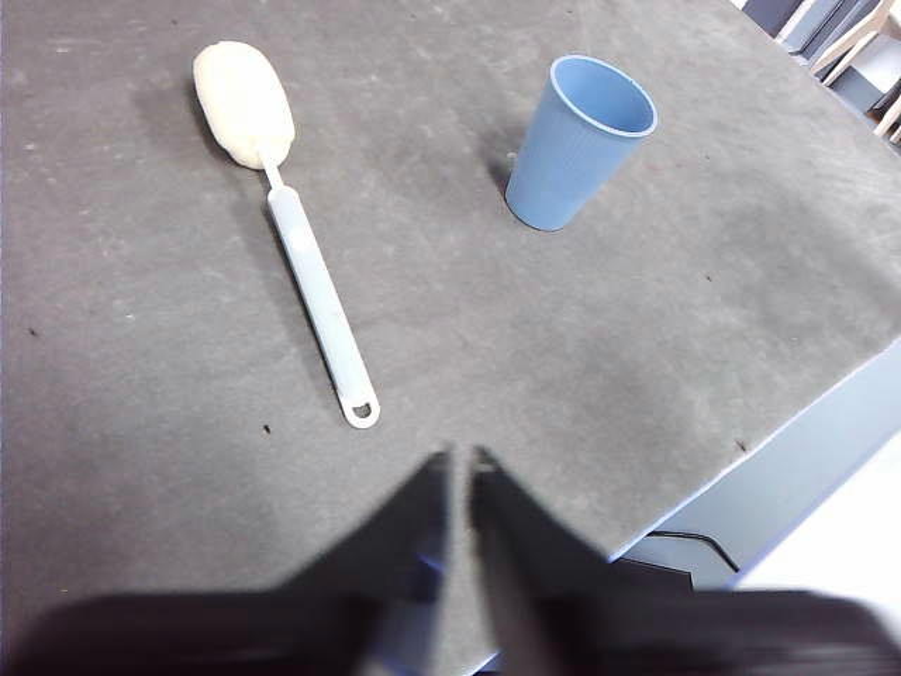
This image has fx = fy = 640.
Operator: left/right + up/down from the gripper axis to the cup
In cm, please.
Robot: 7.9 to the right and 4.5 up
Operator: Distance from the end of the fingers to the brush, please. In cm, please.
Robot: 26.3
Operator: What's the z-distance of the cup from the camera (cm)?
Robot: 43.2
